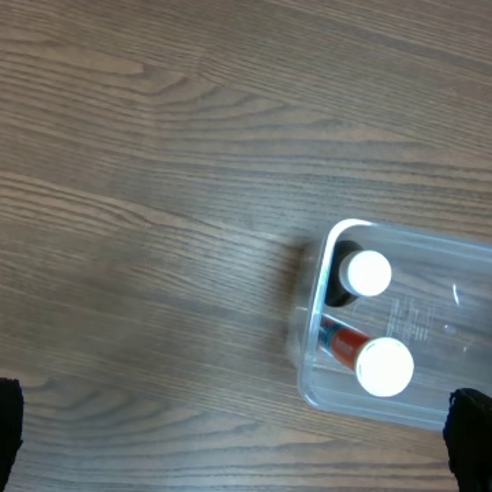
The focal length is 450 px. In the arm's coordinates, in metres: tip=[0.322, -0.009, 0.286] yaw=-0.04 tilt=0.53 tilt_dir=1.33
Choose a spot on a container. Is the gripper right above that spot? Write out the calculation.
Container: pixel (481, 305)
Spot straight below the gripper: (191, 307)
Error right in the picture ≈ 0.272 m
Error up in the picture ≈ 0.002 m
Picture right, in the arm's axes = (cos(yaw), sin(yaw)) = (cos(-0.04), sin(-0.04)) = (0.999, -0.040)
Picture up, in the arm's axes = (-sin(yaw), cos(yaw)) = (0.040, 0.999)
Move = error right × picture right + error up × picture up = 0.272 × (0.999, -0.040) + 0.002 × (0.040, 0.999) = (0.272, -0.009) m
Target = tip + move = (0.322, -0.009) + (0.272, -0.009) = (0.594, -0.018) m
Distance to move = √(0.272² + (-0.009)²) = 0.272 m
Lined up (within 0.02 m)? 0.272 ≥ 0.02, so no
